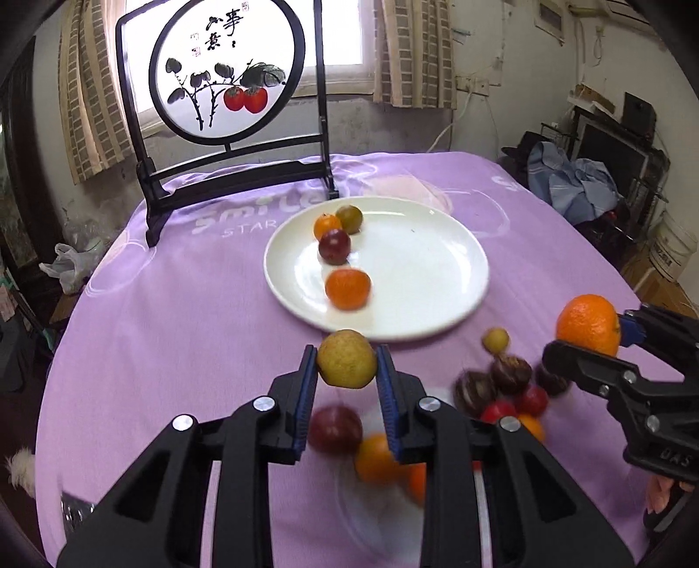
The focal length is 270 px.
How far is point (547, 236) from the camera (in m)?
0.358
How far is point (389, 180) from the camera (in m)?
0.473
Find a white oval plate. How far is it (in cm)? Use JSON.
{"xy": [426, 265], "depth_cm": 31.8}
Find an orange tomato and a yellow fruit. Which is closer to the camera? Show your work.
Orange tomato: pixel (348, 286), depth ≈ 24.9 cm
Yellow fruit: pixel (345, 359), depth ≈ 10.6 cm
Comparison: 10.6 < 24.9
Closer to the camera: yellow fruit
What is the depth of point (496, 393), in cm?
18.7
